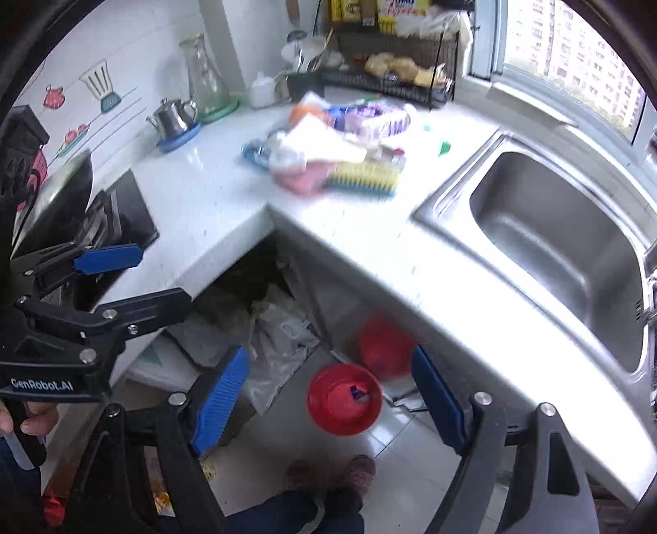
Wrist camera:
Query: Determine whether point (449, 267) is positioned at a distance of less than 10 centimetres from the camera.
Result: no
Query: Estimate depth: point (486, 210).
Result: Close to 45.7 centimetres.
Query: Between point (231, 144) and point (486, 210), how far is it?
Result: Roughly 55.2 centimetres.
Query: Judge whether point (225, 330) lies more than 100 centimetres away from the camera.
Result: no
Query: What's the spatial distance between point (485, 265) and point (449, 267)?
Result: I get 4.1 centimetres.
